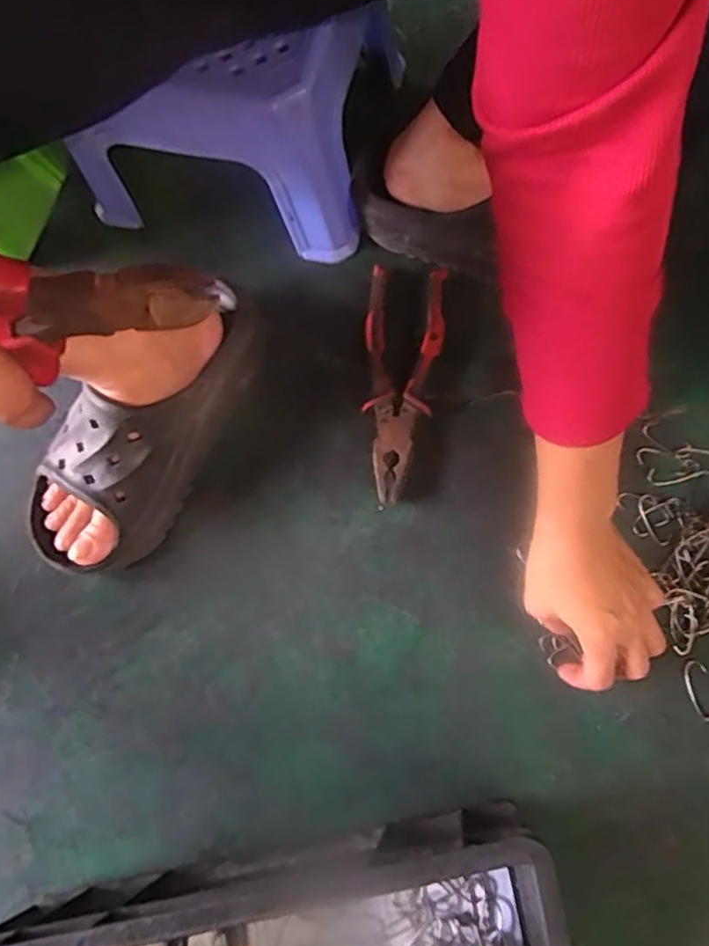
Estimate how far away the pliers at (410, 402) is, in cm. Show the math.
Edges: (388, 272), (381, 508)
Physical size across the view ≈ 19.1 cm
Size in the image = √((388 - 381)² + (508 - 272)²) = 236 px
Focal length ≈ 660 px
Distance from the camera = focal length × physical size / size in the image = 660 × 19.1 / 236 = 53.4 cm
